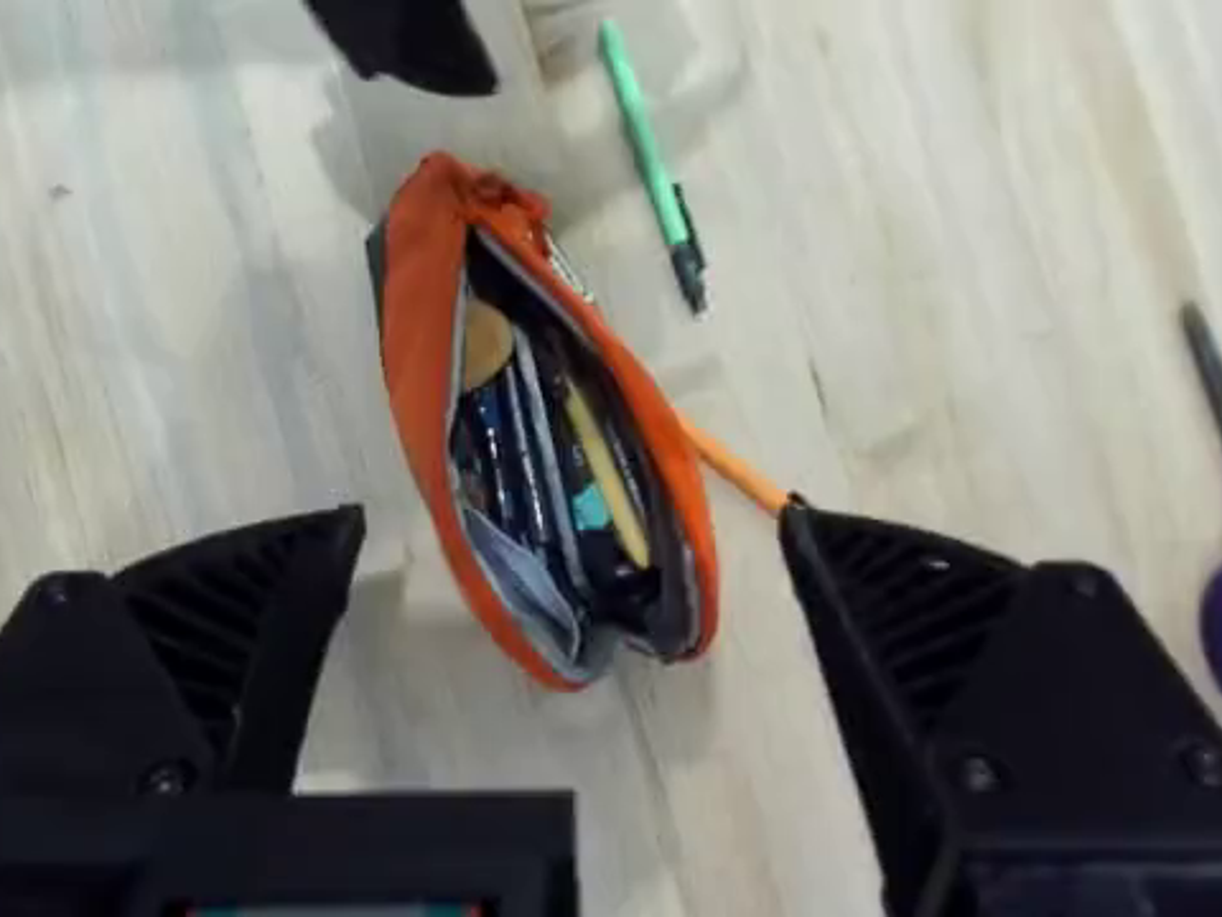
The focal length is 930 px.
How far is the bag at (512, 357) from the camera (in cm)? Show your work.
Physical span ≈ 21.7 cm
Edge pixels: (434, 153), (623, 643)
Span in the image = √((623 − 434)² + (643 − 153)²) = 525 px
Distance from the camera = focal length × physical span ÷ span in the image = 930 × 21.7 ÷ 525 = 38.4 cm
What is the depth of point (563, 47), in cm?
44.6
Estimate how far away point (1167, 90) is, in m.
0.501
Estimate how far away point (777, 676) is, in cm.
44.1
